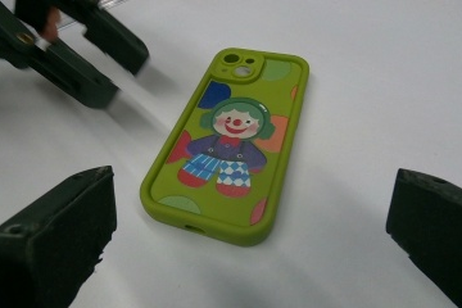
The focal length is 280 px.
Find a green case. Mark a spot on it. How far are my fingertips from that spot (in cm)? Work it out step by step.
Where the fingertips would meet: at (245, 170), depth ≈ 11.2 cm
Green case: at (211, 189), depth ≈ 15.3 cm
Ahead = object depth - fingertip depth = 15.3 - 11.2 = 4.1 cm
Right of the fingertips ≈ -1.5 cm
Down from the fingertips ≈ 1.3 cm
Total distance = sqrt(ahead^2 + right^2 + down^2) = sqrt(4.1^2 + (-1.5)^2 + 1.3^2) = 4.6 cm
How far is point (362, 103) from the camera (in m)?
0.196
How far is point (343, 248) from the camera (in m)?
0.138
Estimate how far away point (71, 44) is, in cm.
28.4
